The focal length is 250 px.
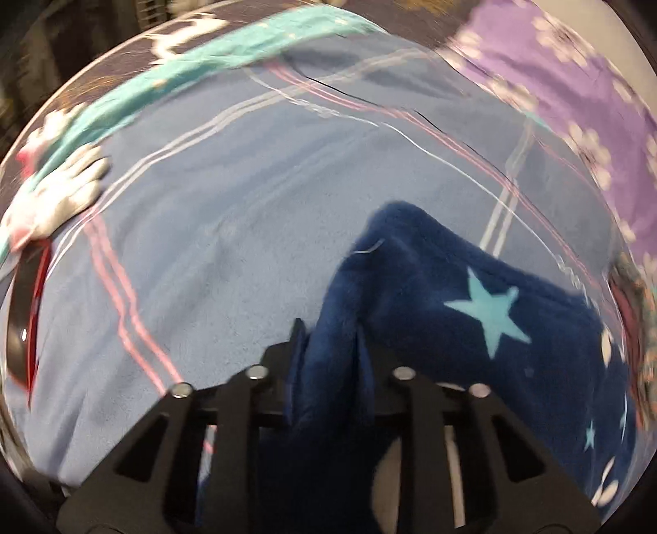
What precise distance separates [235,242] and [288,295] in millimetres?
54

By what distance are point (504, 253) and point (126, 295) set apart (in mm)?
304

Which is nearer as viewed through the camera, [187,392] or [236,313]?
[187,392]

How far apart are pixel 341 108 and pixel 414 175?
0.503 ft

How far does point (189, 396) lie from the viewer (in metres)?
0.06

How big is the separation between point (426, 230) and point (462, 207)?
0.286 ft

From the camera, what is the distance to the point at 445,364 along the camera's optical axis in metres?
0.12

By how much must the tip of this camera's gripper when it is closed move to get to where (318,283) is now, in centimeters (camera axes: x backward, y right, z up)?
(-2.5, -0.7, 2.3)

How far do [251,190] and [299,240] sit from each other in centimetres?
6.5

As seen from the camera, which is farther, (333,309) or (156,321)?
(156,321)

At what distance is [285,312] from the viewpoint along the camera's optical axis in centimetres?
14.4

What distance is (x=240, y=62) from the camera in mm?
297

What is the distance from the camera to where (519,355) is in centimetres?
12.1

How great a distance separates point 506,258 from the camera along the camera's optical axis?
17.5 cm

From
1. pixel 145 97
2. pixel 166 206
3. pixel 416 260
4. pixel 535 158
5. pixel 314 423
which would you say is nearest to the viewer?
pixel 314 423

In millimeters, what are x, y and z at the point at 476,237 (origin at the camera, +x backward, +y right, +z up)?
(-181, 121, 19)

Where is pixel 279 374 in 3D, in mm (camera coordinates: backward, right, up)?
(-78, -16, -38)

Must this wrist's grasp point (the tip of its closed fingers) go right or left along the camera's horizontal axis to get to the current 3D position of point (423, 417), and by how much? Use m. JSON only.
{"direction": "right", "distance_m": 0.025}

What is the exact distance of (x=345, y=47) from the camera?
1.100ft

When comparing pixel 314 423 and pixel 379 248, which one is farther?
pixel 379 248

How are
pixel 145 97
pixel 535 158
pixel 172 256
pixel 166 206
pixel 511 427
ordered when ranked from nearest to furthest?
pixel 511 427 → pixel 172 256 → pixel 166 206 → pixel 145 97 → pixel 535 158

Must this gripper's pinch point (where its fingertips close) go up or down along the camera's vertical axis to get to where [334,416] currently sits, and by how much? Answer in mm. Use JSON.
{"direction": "down", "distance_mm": 27}

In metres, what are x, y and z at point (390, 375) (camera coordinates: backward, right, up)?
(-0.076, 0.021, -0.038)

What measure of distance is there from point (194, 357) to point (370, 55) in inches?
20.25

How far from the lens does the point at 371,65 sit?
0.34 m

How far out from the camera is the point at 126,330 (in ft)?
0.43

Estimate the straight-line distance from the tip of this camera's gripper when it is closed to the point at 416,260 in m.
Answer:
0.06
